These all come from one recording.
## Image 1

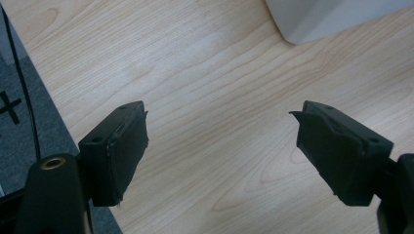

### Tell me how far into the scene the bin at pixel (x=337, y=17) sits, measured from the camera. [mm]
143 millimeters.

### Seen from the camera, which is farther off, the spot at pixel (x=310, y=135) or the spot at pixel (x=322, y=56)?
The spot at pixel (x=322, y=56).

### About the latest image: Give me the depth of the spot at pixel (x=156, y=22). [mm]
191 millimeters.

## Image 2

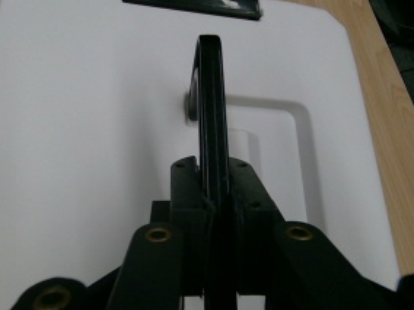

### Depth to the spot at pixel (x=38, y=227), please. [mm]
131 millimeters.

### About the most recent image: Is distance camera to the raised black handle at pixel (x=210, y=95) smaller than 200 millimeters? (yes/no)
Yes.

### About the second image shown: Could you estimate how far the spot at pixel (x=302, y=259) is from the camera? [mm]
63 millimeters.

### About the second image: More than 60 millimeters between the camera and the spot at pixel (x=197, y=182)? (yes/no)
Yes.

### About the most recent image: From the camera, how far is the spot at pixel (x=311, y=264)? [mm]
62 millimeters.

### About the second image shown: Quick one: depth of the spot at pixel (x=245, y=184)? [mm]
89 millimeters.

